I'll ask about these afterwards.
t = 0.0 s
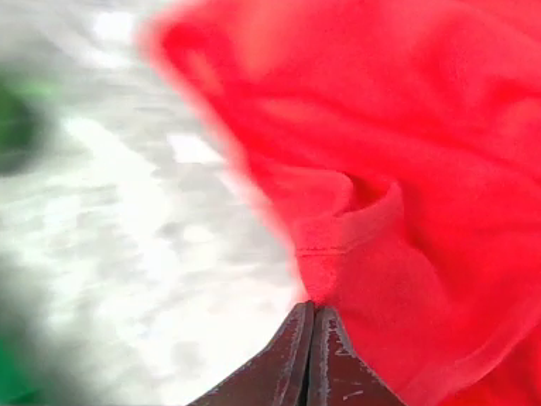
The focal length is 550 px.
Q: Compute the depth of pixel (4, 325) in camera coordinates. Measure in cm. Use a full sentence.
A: Pixel (4, 325) sits 36.3 cm from the camera.
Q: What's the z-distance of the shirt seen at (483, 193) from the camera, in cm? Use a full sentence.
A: From the viewpoint of this photo, the shirt seen at (483, 193) is 25.7 cm away.
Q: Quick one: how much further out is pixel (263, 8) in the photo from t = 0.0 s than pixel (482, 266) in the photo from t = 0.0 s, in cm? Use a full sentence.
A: Pixel (263, 8) in the photo from t = 0.0 s sits deeper in the scene than pixel (482, 266) in the photo from t = 0.0 s, by 4.4 cm.
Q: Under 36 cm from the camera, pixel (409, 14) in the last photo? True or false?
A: true
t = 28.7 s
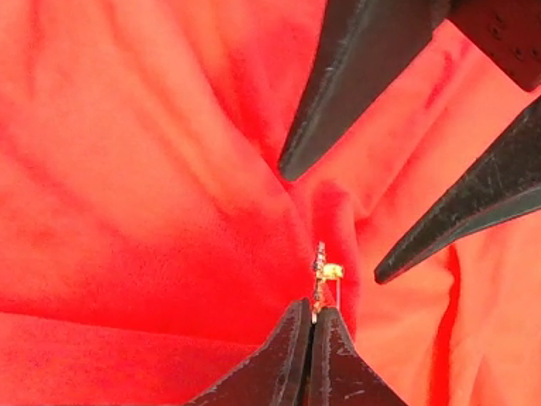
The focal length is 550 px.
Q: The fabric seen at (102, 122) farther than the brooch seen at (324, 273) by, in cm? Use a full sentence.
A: Subtracting the depth of the brooch seen at (324, 273) from that of the fabric seen at (102, 122) gives 9.9 cm.
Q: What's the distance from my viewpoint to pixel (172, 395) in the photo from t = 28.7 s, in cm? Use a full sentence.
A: Along the camera's viewing axis, pixel (172, 395) in the photo from t = 28.7 s is 22.3 cm out.
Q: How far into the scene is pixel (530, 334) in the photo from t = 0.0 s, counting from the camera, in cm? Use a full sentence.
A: From where the picture was taken, pixel (530, 334) in the photo from t = 0.0 s is about 25.0 cm away.
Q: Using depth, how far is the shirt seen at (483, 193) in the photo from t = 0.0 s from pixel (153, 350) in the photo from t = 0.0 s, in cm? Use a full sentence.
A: The Euclidean distance from the shirt seen at (483, 193) in the photo from t = 0.0 s to pixel (153, 350) in the photo from t = 0.0 s measures 21.1 cm.
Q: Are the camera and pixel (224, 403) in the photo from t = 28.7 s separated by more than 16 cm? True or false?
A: false
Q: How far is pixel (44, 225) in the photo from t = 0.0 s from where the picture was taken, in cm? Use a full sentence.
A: From where the picture was taken, pixel (44, 225) in the photo from t = 0.0 s is about 36.3 cm away.
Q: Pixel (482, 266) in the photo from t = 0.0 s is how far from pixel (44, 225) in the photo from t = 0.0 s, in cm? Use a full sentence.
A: Pixel (44, 225) in the photo from t = 0.0 s and pixel (482, 266) in the photo from t = 0.0 s are 26.5 cm apart.
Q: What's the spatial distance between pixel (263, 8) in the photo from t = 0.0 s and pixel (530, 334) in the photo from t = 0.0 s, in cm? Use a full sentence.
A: Going straight from pixel (263, 8) in the photo from t = 0.0 s to pixel (530, 334) in the photo from t = 0.0 s covers 21.4 cm.
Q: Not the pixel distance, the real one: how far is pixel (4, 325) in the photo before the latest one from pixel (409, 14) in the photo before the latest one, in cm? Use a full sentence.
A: Pixel (409, 14) in the photo before the latest one lies at a distance from pixel (4, 325) in the photo before the latest one of about 30.3 cm.
